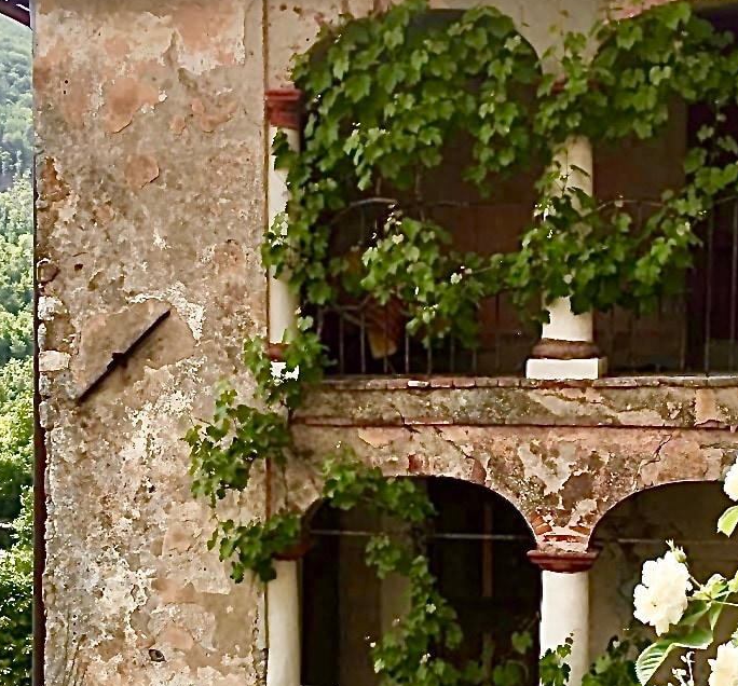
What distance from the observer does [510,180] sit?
7.78m

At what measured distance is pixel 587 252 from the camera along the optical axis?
596 centimetres

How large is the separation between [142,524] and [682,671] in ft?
13.0

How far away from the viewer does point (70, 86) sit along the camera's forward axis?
6.77m

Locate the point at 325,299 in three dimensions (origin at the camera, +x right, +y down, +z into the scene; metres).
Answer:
(-0.23, -0.24, 6.34)

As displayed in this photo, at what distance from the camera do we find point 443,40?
6.11 m

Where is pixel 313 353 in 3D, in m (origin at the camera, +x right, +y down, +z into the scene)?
(-0.30, 0.06, 6.26)

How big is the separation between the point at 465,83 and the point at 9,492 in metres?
27.1

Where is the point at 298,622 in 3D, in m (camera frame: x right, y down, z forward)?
(-0.41, 1.61, 6.65)

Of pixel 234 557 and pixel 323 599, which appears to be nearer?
pixel 234 557

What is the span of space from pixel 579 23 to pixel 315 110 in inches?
59.2

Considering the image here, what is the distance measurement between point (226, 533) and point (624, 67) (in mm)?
3309

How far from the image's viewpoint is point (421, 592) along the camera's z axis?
6317 millimetres

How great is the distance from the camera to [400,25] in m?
6.10

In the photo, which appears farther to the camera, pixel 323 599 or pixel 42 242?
pixel 323 599

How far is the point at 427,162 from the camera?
6069mm

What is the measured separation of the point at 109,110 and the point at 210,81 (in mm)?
630

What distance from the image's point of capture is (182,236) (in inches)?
260

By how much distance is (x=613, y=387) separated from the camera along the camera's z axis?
603 centimetres

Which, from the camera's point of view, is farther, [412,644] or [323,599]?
[323,599]

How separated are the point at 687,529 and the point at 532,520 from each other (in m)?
2.43
